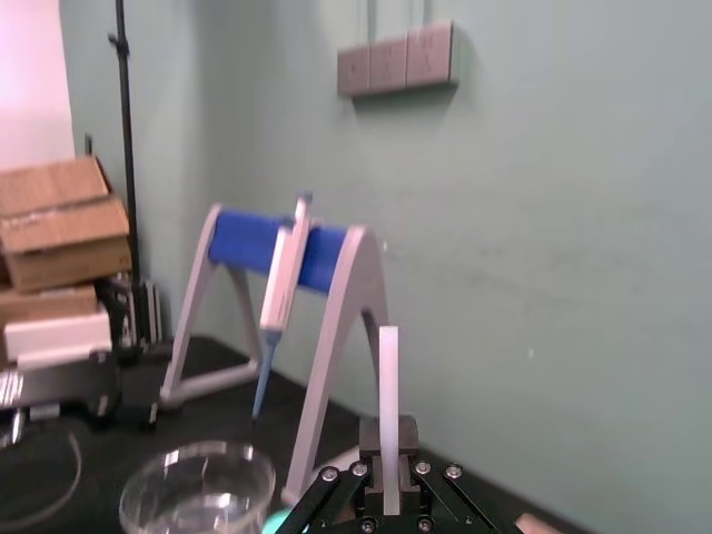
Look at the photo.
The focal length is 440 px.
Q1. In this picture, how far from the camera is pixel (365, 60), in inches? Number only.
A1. 32.0

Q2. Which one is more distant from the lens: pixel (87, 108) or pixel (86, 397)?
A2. pixel (87, 108)

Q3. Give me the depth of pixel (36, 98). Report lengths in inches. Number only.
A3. 83.7

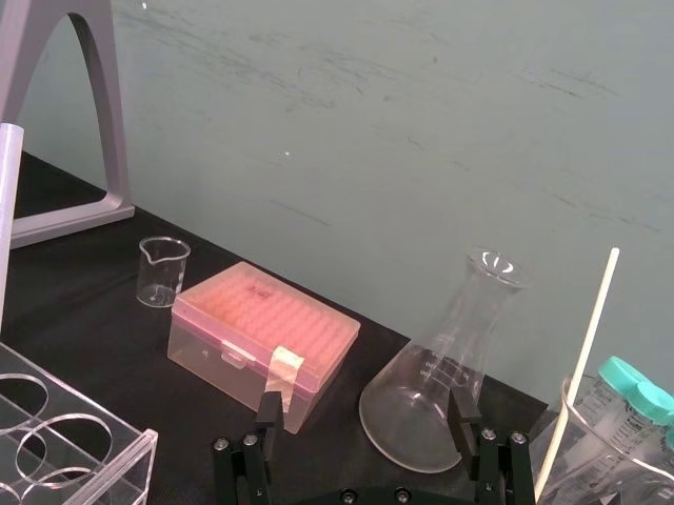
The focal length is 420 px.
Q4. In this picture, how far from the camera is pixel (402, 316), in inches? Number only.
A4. 28.2

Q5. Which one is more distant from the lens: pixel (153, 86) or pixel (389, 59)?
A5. pixel (153, 86)

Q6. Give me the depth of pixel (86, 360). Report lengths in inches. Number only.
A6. 10.9

